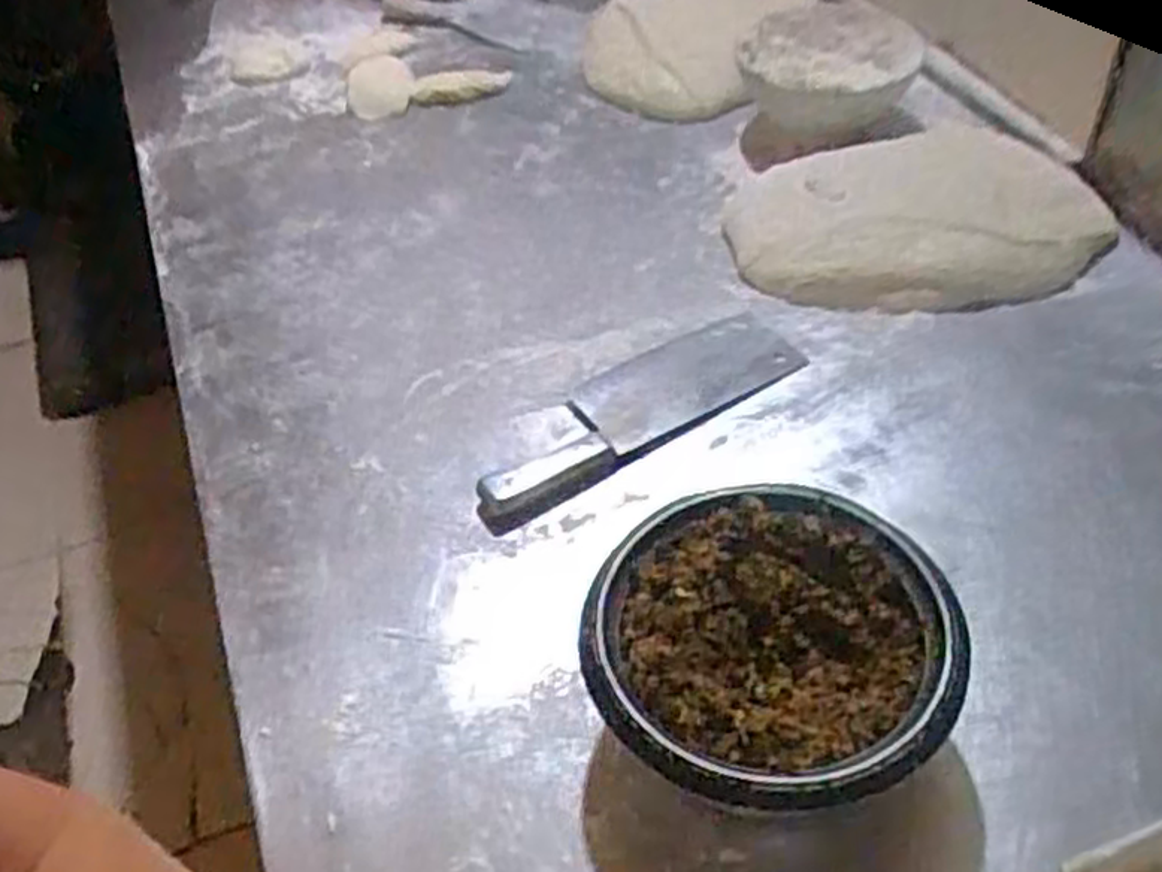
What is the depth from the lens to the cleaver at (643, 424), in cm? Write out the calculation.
Opposite edges: (478, 505), (779, 334)
True size across the view ≈ 25.7 cm
Size in pixels = √((779 − 478)² + (505 − 334)²) = 346 px
Focal length ≈ 1070 px
Distance = focal length × true size / size in pixels = 1070 × 25.7 / 346 = 79.5 cm
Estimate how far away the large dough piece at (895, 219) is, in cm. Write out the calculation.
Opposite edges: (730, 251), (1097, 193)
True size across the view ≈ 30.8 cm
Size in pixels = √((1097 − 730)² + (251 − 193)²) = 372 px
Distance = focal length × true size / size in pixels = 1070 × 30.8 / 372 = 88.6 cm
